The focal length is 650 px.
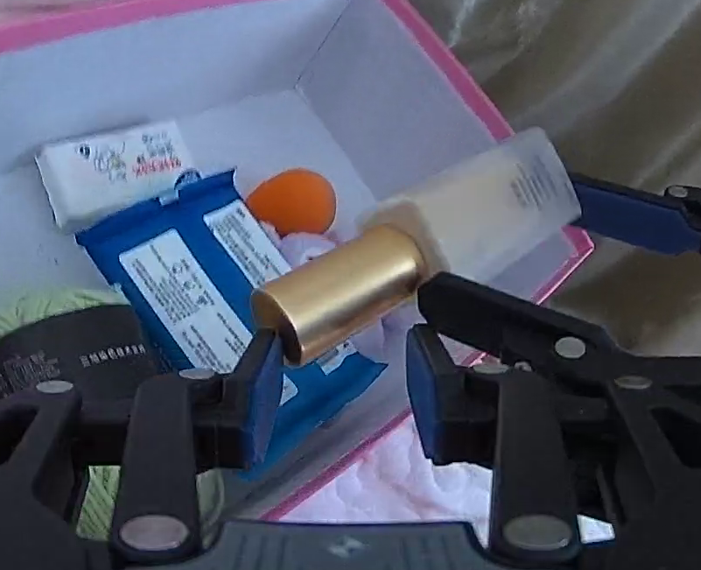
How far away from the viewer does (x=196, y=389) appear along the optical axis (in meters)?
0.102

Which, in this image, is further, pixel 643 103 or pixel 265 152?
pixel 643 103

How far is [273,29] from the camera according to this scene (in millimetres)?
342

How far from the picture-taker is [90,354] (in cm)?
22.0

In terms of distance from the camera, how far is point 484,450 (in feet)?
0.362

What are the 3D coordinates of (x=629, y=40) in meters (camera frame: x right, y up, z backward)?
(0.274, 0.229, -0.562)

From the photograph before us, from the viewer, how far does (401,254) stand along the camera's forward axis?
0.171 meters

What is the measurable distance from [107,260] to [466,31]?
0.520 meters

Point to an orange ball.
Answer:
(297, 197)

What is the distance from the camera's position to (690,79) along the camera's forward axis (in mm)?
550

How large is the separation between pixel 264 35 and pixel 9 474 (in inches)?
12.41

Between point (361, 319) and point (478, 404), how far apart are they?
5.6cm

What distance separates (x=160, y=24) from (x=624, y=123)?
0.507m

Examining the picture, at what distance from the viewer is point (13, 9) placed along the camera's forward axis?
0.332 metres

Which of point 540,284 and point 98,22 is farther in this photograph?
point 540,284

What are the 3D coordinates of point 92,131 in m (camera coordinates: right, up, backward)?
(-0.137, 0.078, -0.320)

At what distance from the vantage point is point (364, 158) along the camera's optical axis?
1.353ft

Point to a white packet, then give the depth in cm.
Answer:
(115, 170), 31.1 cm

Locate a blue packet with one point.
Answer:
[195,263]

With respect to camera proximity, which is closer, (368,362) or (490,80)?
(368,362)
